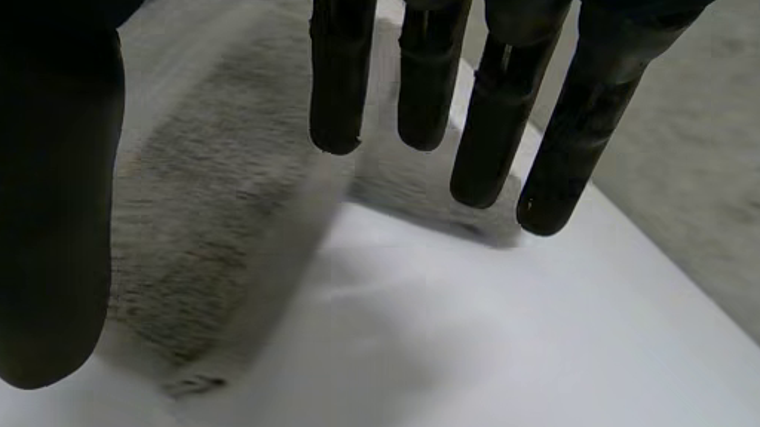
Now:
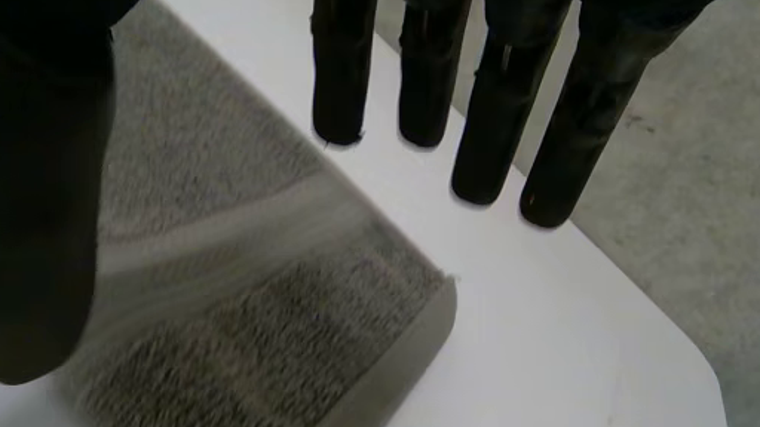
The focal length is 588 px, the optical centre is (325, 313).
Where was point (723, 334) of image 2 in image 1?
out of view
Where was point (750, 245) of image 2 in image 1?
out of view
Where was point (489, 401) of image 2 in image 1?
out of view
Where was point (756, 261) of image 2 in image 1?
out of view
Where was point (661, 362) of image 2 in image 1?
out of view
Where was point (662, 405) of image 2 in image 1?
out of view
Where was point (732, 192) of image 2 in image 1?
out of view
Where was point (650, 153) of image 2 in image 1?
out of view
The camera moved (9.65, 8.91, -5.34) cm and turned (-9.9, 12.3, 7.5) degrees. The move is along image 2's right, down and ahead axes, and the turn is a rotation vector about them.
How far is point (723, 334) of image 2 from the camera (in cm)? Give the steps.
Match in image 1: out of view, so can't triangulate
Depth ≈ 58.5 cm
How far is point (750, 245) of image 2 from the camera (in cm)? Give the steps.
Match in image 1: out of view, so can't triangulate
Depth ≈ 54.7 cm
